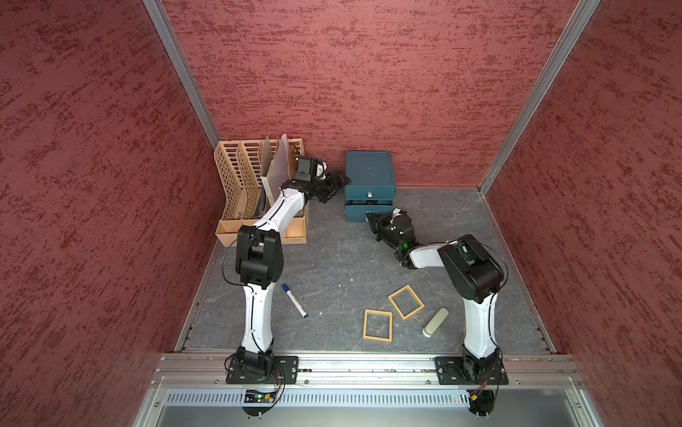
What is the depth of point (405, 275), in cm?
95.5
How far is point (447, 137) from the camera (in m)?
1.06
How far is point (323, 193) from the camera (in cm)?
86.3
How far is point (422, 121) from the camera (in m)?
1.00
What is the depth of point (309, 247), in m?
1.03
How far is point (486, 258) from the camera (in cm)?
57.7
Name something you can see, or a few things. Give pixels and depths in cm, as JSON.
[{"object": "brown printed cardboard sheet", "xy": [268, 151], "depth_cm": 98.6}]
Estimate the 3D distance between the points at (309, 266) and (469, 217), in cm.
71.8
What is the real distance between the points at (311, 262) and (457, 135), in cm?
77.8
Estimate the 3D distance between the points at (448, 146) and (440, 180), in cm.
20.4
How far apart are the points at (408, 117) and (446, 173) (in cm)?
36.3
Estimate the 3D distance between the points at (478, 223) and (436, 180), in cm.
27.5
